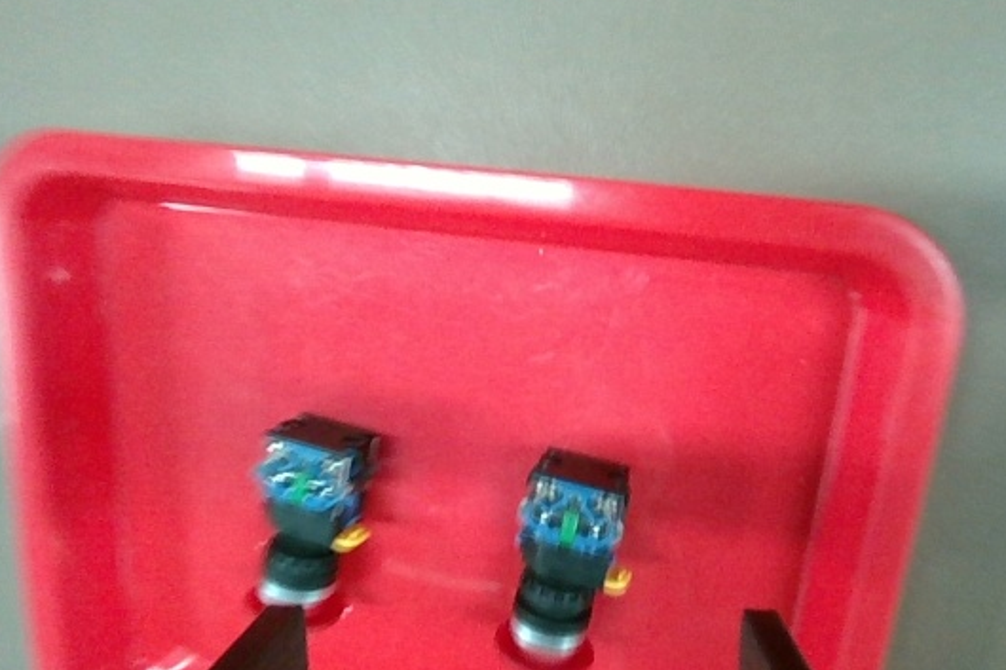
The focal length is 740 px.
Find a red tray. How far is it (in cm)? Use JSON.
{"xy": [716, 348], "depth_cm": 26.3}
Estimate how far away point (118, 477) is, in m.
0.314
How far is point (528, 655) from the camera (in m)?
0.270
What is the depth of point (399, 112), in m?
0.260
